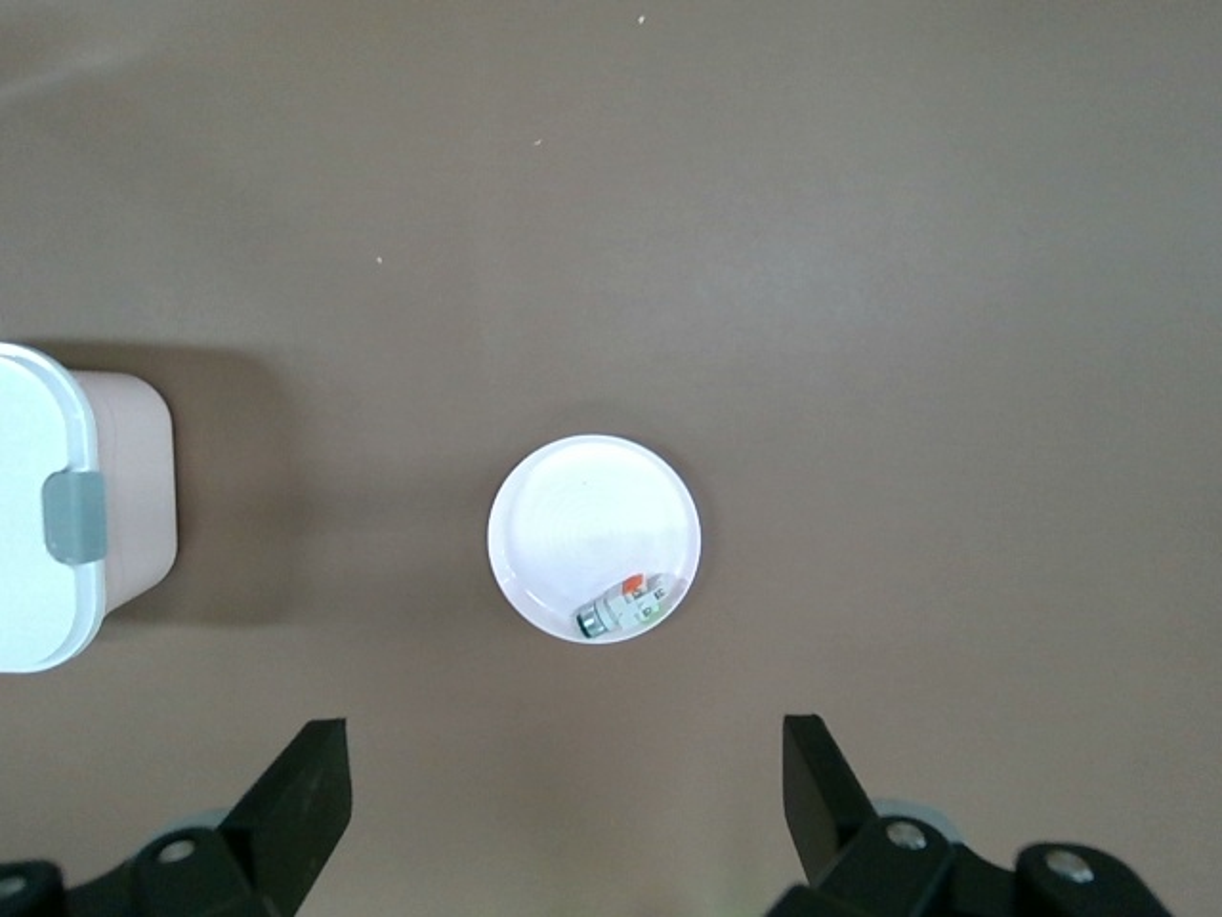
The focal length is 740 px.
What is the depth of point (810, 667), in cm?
66.1
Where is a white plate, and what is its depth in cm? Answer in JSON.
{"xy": [573, 514], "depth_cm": 64.9}
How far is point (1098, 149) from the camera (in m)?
0.595
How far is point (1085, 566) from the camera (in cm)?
63.8
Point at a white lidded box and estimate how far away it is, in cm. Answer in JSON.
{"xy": [29, 514], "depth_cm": 51.5}
